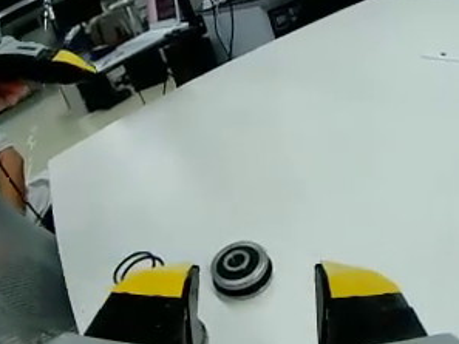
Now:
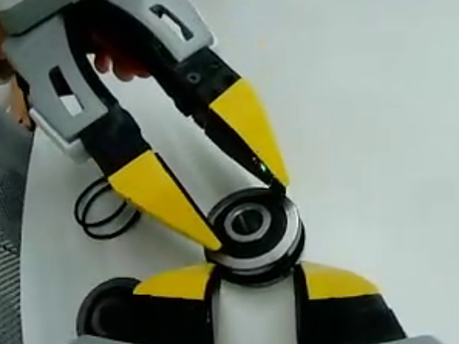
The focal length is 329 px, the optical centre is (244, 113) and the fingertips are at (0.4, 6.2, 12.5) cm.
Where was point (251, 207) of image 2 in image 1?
[238, 252]
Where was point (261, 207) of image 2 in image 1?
[244, 252]
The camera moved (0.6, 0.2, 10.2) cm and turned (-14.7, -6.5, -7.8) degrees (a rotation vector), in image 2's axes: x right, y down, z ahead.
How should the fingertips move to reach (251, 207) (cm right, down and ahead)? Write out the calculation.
Same point in image 1: (238, 252)
Lens distortion: too large to triangulate
Estimated depth ≈ 13.3 cm
Right of the camera = (x - centre x) × depth / focal length = (251 - 244) × 13.3 / 329 = 0.3 cm
Down from the camera = (y - centre y) × depth / focal length = (207 - 113) × 13.3 / 329 = 3.8 cm
From the fingertips = (right, down, depth) - fingertips = (0.3, 3.8, 13.3) - (0.4, 6.2, 12.5) = (-0.1, -2.4, 0.8) cm
Would closing now pinch that exact spot? no
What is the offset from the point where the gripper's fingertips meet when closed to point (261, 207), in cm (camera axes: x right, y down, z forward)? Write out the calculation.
Same point in image 1: (244, 252)
Lens distortion: too large to triangulate
Estimated depth ≈ 13.2 cm
Right of the camera = (x - centre x) × depth / focal length = (261 - 244) × 13.2 / 329 = 0.7 cm
Down from the camera = (y - centre y) × depth / focal length = (207 - 113) × 13.2 / 329 = 3.8 cm
From the fingertips = (right, down, depth) - fingertips = (0.7, 3.8, 13.2) - (0.4, 6.2, 12.5) = (0.3, -2.4, 0.7) cm
Would closing now pinch that exact spot? no
